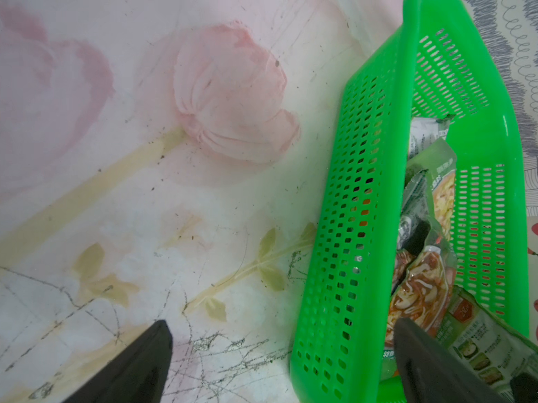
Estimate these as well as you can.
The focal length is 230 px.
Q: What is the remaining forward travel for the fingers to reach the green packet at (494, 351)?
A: Around 5.8 cm to go.
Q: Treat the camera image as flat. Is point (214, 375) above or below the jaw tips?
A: Point (214, 375) appears below the jaw tips in the camera image.
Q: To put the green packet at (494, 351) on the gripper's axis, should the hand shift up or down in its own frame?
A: Move down.
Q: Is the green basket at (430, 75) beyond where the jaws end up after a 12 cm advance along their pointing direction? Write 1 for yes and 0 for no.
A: 1
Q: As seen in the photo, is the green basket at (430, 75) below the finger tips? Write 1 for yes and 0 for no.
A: 0.
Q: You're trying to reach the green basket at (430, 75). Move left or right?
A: right
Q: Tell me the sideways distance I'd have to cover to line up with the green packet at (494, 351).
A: That's 17.9 cm to the right.
